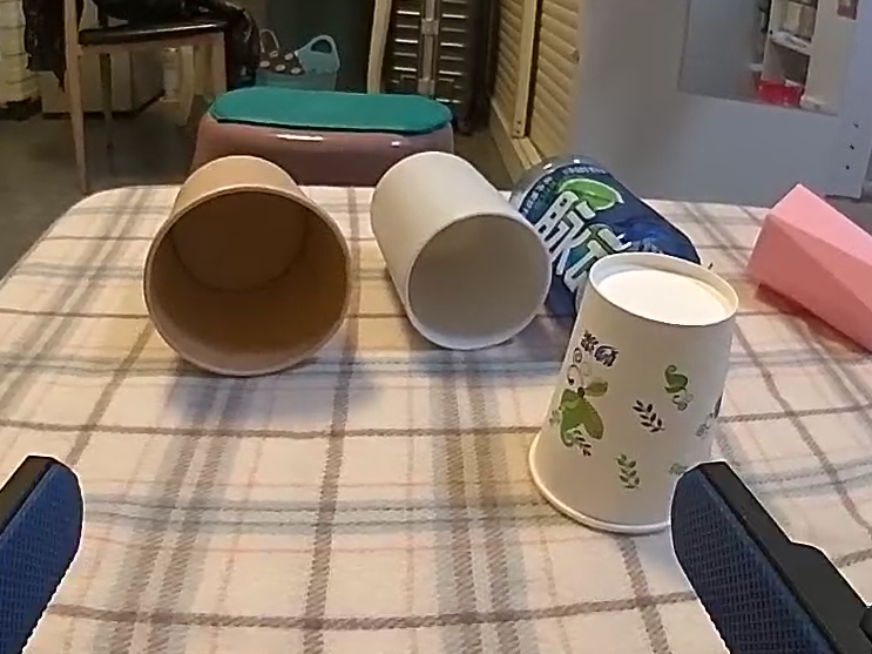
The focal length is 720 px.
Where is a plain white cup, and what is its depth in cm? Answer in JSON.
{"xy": [470, 264], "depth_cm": 32.8}
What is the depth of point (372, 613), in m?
0.202
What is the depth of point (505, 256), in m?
0.328
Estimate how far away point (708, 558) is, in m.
0.092
